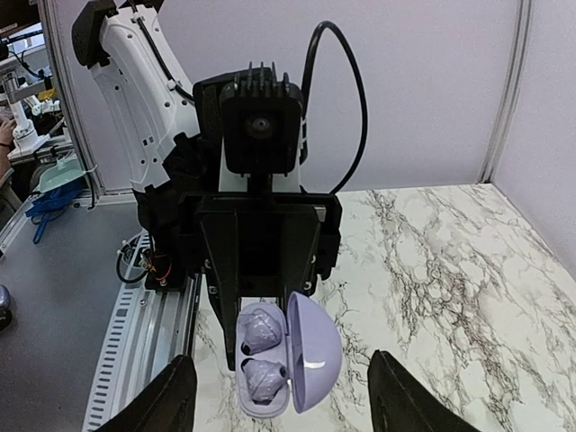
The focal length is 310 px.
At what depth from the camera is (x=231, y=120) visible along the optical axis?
129 mm

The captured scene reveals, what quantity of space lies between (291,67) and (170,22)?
252 mm

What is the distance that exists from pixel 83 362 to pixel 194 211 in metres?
0.354

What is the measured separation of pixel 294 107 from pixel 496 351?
44.4 centimetres

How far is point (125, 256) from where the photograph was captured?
1.700 ft

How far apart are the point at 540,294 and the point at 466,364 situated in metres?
0.228

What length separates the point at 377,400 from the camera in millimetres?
83

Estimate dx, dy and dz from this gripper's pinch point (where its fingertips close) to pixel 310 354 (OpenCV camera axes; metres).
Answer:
(0.009, -0.004, 0.005)

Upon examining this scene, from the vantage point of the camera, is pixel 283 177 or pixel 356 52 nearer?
pixel 283 177

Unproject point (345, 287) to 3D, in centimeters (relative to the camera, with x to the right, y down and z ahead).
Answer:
(9.9, 11.2, 45.7)

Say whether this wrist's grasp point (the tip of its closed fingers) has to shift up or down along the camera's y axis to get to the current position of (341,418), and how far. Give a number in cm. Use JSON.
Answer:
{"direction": "down", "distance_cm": 18.3}

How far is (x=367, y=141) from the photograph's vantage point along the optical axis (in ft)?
2.182

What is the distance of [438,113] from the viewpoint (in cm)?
63.4

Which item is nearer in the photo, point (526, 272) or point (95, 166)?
point (526, 272)

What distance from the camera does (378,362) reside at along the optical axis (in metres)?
0.086

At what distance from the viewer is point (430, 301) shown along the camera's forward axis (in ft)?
1.394

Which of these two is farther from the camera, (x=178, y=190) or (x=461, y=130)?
(x=461, y=130)

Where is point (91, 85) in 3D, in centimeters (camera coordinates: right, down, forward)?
(-39.8, -27.2, 53.2)

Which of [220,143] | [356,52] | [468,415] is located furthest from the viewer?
[356,52]

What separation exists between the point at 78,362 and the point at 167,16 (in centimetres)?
60.1

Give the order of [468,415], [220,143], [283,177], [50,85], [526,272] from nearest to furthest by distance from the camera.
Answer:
1. [283,177]
2. [220,143]
3. [468,415]
4. [526,272]
5. [50,85]

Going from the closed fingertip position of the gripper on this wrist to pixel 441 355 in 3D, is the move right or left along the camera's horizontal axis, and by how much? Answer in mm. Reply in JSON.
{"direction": "right", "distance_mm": 217}

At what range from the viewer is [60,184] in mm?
664

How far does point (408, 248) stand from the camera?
518 mm

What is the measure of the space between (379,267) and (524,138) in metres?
0.514

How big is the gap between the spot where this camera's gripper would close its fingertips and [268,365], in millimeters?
12

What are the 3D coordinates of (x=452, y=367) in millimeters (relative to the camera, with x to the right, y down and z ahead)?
(229, 204, 334)
